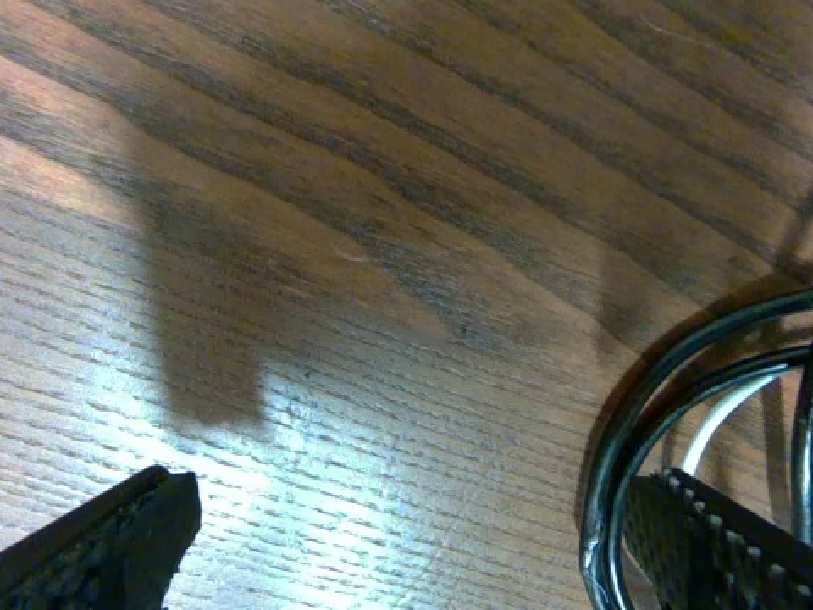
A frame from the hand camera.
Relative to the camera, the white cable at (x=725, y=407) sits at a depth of 0.124 metres.
